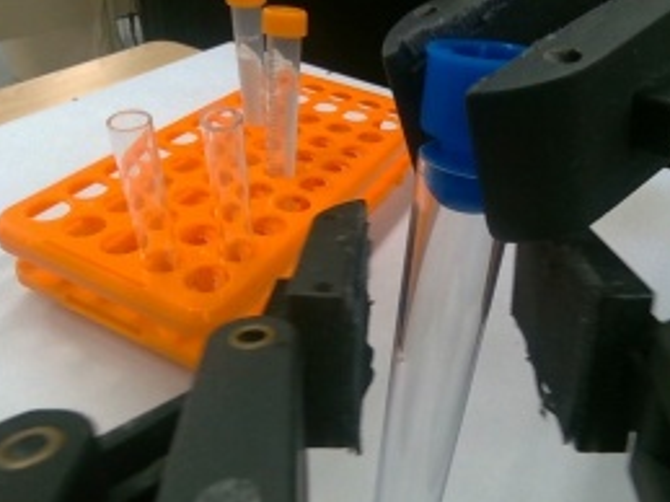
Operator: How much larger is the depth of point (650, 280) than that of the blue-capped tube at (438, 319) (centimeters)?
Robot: 23.6 centimetres.
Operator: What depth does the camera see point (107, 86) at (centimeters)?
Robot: 49.8 centimetres.
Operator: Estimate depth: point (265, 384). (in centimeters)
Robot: 6.6 centimetres.
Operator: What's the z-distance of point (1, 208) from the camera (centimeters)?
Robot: 35.0 centimetres.
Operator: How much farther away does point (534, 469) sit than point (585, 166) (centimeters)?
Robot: 16.2 centimetres.
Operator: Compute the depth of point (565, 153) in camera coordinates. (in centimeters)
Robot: 6.5 centimetres.
